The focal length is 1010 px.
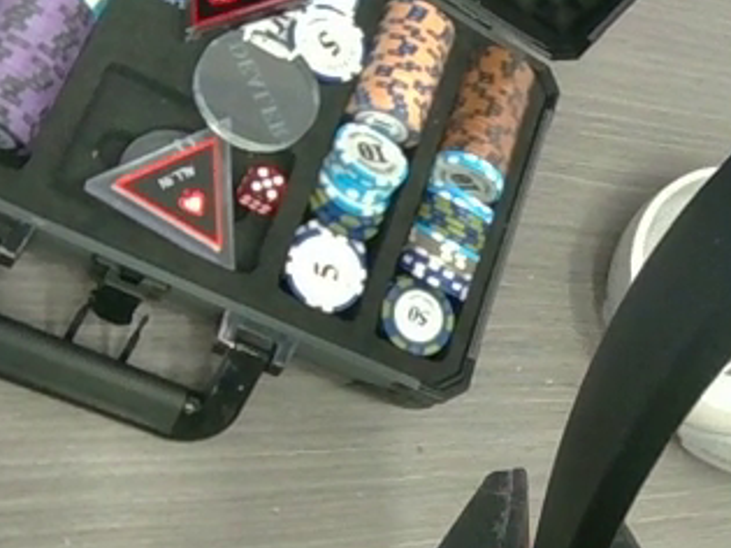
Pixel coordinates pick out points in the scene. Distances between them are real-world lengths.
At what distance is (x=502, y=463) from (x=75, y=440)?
224mm

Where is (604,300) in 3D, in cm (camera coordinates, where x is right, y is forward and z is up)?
(15.0, 61.8, -1.6)

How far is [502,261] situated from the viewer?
53.6 cm

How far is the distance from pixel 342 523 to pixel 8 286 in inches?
7.59

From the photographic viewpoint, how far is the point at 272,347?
0.48 m

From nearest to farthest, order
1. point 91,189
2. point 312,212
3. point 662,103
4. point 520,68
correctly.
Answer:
point 91,189, point 312,212, point 520,68, point 662,103

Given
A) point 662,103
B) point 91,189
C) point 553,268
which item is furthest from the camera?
point 662,103

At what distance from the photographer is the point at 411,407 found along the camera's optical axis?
1.754ft

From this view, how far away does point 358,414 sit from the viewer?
541 millimetres

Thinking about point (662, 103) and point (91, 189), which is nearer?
point (91, 189)

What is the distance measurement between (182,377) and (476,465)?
16.8 cm

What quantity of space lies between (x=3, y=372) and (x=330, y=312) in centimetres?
14.5

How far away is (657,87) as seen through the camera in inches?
26.69

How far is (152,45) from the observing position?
49.6cm

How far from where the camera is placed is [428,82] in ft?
1.75

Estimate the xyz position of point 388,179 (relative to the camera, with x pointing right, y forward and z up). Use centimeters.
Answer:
(1.3, 51.7, 4.7)

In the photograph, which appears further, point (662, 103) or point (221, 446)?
point (662, 103)

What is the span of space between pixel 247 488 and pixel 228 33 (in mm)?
218

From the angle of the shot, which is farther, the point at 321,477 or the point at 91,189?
the point at 321,477

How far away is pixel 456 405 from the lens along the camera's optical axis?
56.3 cm

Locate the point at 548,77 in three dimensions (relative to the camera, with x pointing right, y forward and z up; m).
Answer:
(0.105, 0.575, 0.111)

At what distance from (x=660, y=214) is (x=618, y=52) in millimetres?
133

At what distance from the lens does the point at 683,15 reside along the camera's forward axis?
703 mm
